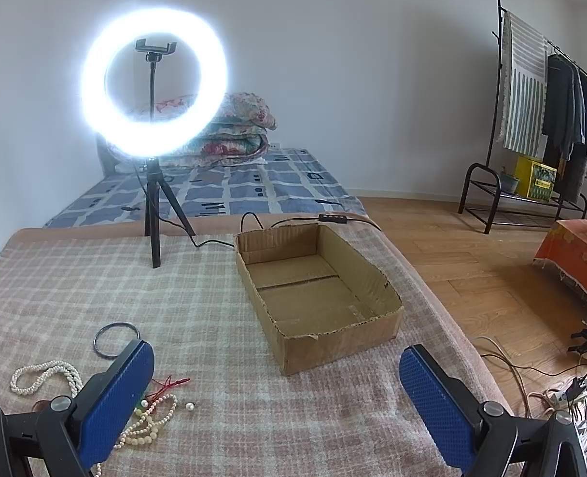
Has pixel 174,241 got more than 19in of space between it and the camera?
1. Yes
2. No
1. Yes
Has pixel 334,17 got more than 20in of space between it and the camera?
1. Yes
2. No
1. Yes
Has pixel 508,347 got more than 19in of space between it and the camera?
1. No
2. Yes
2. Yes
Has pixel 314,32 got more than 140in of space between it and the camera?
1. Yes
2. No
2. No
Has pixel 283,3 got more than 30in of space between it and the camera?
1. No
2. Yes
2. Yes
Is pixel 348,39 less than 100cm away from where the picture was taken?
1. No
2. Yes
1. No
